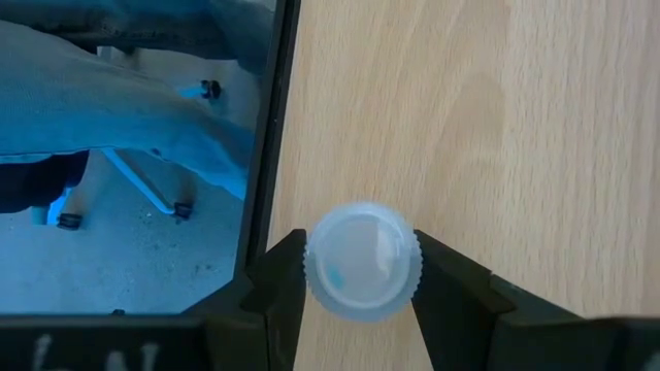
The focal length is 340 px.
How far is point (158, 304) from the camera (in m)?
1.063
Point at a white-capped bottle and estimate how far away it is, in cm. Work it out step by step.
Position in the image: (363, 245)
Edge pixels: (363, 202), (363, 321)
Size in pixels = 321 - 202 = 119 px
Actual size ~ 3.1 cm
Depth = focal length * actual size / size in pixels = 340 * 3.1 / 119 = 8.9 cm
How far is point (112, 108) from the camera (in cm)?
49.1
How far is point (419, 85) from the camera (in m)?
0.161
